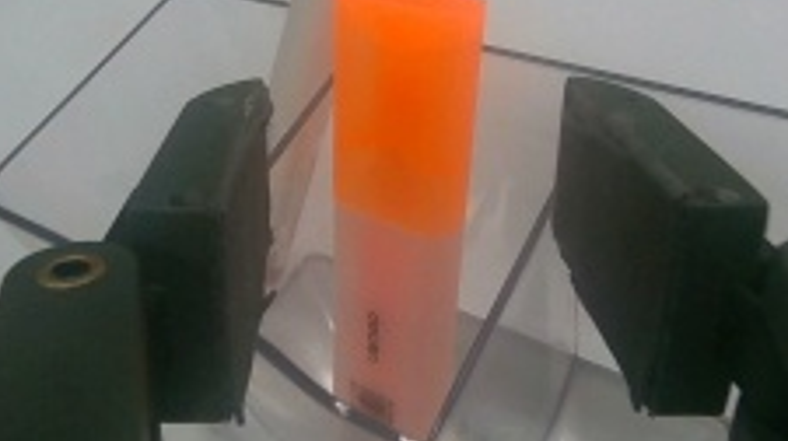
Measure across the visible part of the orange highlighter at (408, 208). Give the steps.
Actual size ≈ 2.3 cm
Opposite edges: (336, 202), (465, 214)
Apparent size = √((465 − 336)² + (214 − 202)²) = 130 px
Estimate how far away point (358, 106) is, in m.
0.127
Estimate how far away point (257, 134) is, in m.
0.096
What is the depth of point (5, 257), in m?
0.258
